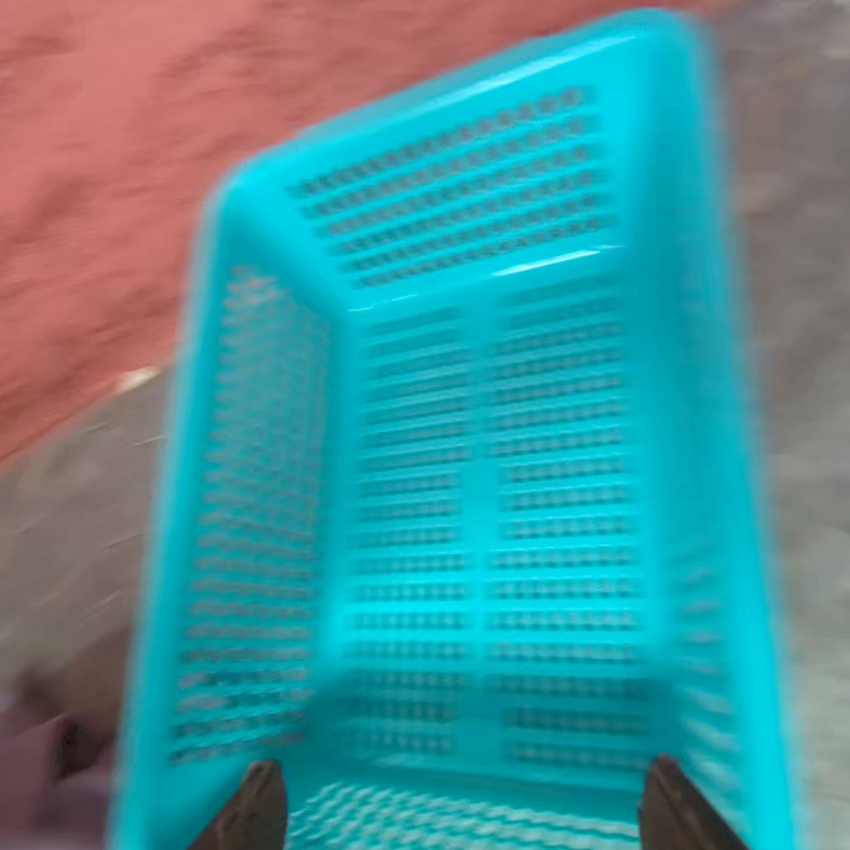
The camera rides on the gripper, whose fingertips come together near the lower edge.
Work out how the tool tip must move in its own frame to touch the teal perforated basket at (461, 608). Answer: right 0.002 metres, down 0.114 metres, forward 0.194 metres
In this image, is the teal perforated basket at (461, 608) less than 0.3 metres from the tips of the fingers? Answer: yep
